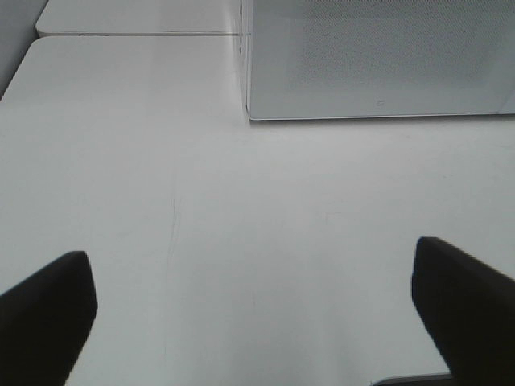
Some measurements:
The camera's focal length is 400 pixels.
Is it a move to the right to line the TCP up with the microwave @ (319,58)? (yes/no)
yes
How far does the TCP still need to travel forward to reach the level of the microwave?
37.7 cm
